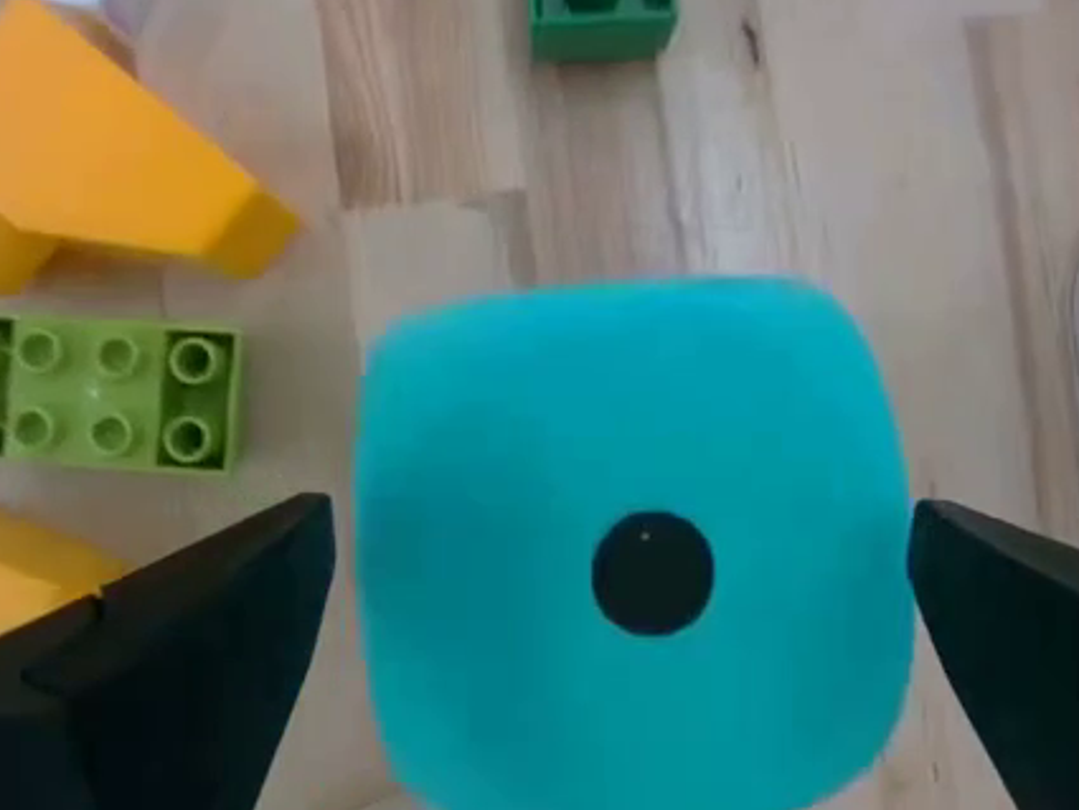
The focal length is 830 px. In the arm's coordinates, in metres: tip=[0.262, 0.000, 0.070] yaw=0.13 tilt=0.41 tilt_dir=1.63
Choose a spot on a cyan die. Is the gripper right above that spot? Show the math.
Cyan die: pixel (630, 552)
Going straight down, the gripper lands at: (629, 528)
Offset right in the image ≈ 0.000 m
Offset up in the image ≈ -0.003 m
Image right, in the arm's axes = (cos(yaw), sin(yaw)) = (cos(0.13), sin(0.13)) = (0.992, 0.130)
Image up, in the arm's axes = (-sin(yaw), cos(yaw)) = (-0.130, 0.992)
Move = offset right · image right + offset up · image up = 0.000 · (0.992, 0.130) + (-0.003) · (-0.130, 0.992) = (0.000, -0.003) m
New position = tip + move = (0.262, 0.000) + (0.000, -0.003) = (0.262, -0.003) m
Length of the move = √(0.000² + (-0.003)²) = 0.003 m
Lined up (within 0.02 m)? 0.003 < 0.02, so yes
